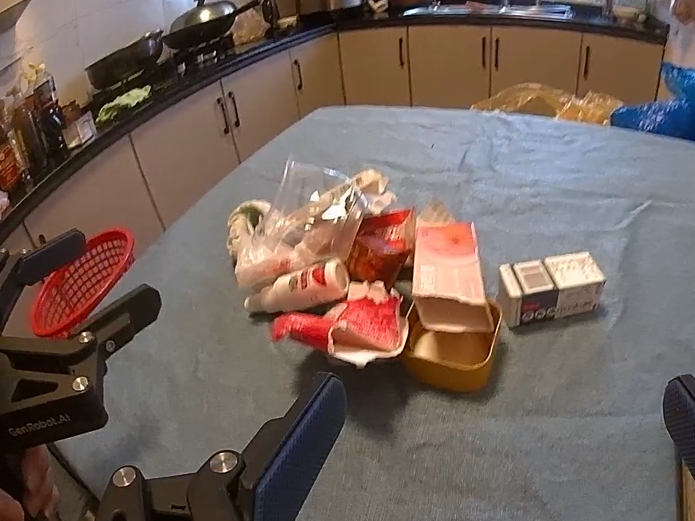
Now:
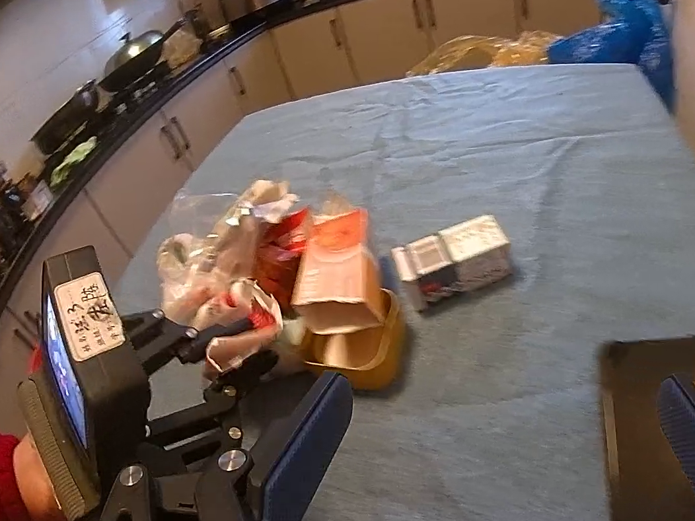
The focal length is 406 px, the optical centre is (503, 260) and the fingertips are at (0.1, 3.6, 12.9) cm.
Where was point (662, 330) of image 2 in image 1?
out of view
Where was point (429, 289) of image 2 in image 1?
[530, 308]
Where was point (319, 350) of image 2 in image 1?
[412, 344]
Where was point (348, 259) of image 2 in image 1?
[464, 264]
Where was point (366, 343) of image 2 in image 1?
[458, 347]
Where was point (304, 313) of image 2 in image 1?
[418, 306]
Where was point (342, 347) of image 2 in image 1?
[432, 346]
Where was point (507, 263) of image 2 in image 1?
[596, 298]
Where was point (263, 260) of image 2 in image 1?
[366, 247]
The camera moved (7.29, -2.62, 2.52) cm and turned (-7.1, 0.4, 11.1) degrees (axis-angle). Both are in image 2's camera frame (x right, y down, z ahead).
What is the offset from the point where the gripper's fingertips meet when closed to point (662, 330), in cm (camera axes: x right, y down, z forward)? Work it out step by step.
Match in image 1: out of view, so can't triangulate
Depth by eye ≈ 26.0 cm
Right of the camera ≈ 10.9 cm
Down from the camera ≈ 4.8 cm
From the fingertips = (right, down, depth) − fingertips = (10.9, 4.8, 26.0) − (0.1, 3.6, 12.9) = (10.8, 1.2, 13.1) cm
Between the fingers? no
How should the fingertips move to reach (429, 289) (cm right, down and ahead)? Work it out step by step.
Match in image 1: (530, 308)
Lens distortion: small
With the camera's turn undone = (530, 308) rotated by (7.1, -0.4, -11.1) degrees = (531, 252)
Shift in x = 531 − 429 = 102 px
Pixels from centre = 531 − 503 = 28 px
Depth = (focal length × move right − pixels from centre × move ahead) ÷ shift = (406 × 7.29 − 28 × 2.52) ÷ 102 = (2959.74 − 70.56) ÷ 102 = 2889.18 ÷ 102 = 28.3 cm
Right of the camera = (x − centre x) × depth ÷ focal length = (429 − 503) × 28.3 ÷ 406 = -5.2 cm
Down from the camera = (y − centre y) × depth ÷ focal length = (289 − 260) × 28.3 ÷ 406 = 2.0 cm
From the fingertips = (right, down, depth) − fingertips = (-5.2, 2.0, 28.3) − (0.1, 3.6, 12.9) = (-5.3, -1.6, 15.4) cm
Between the fingers? no
